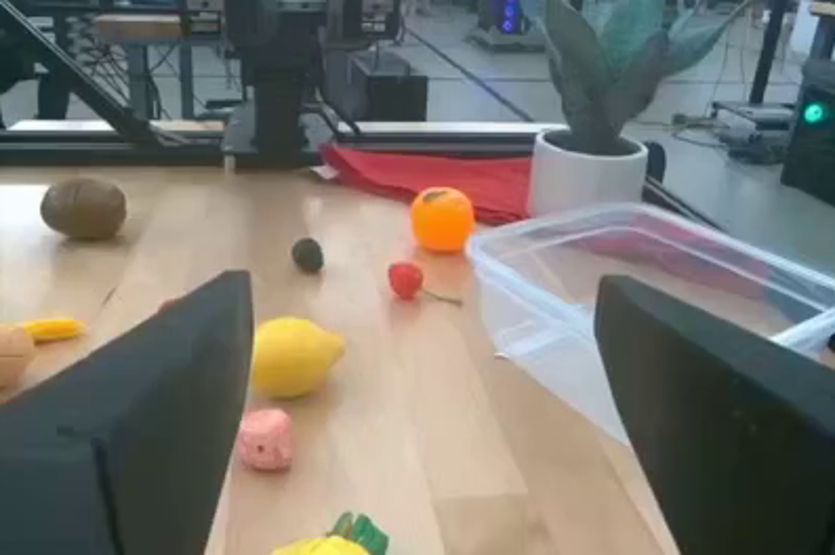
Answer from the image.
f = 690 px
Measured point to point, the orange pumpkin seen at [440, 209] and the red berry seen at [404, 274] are 85 mm apart.
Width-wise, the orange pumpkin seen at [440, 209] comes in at 49 mm.
